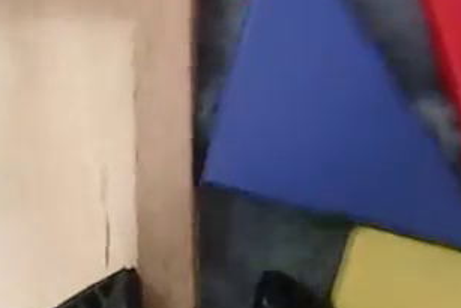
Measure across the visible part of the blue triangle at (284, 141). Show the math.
True size ≈ 3.3 cm
Edge pixels: (216, 184), (392, 75)
Size in pixels = √((392 - 216)² + (184 - 75)²) = 207 px
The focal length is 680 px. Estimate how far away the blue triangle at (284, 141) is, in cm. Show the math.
Depth = focal length × true size / size in pixels = 680 × 3.3 / 207 = 10.8 cm
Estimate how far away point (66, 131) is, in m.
0.124
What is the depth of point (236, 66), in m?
0.110
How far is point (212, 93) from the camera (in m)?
0.119
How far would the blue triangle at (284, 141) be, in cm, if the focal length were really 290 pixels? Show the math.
Depth = focal length × true size / size in pixels = 290 × 3.3 / 207 = 4.6 cm
